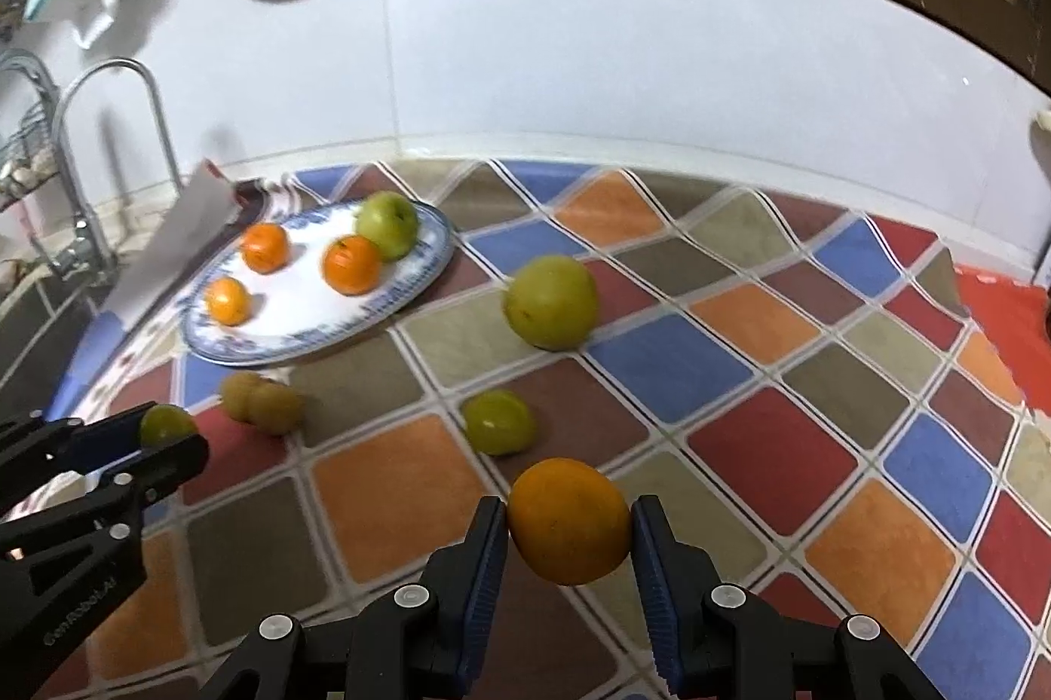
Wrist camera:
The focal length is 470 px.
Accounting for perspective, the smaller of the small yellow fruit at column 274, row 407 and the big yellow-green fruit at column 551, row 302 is the small yellow fruit.
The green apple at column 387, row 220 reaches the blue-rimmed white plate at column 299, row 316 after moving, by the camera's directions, 0.053 metres left, 0.067 metres down and 0.020 metres back.
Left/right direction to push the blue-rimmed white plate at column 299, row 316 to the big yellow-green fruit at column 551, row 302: right.
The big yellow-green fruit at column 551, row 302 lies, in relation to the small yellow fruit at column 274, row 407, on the right side of it in the image.
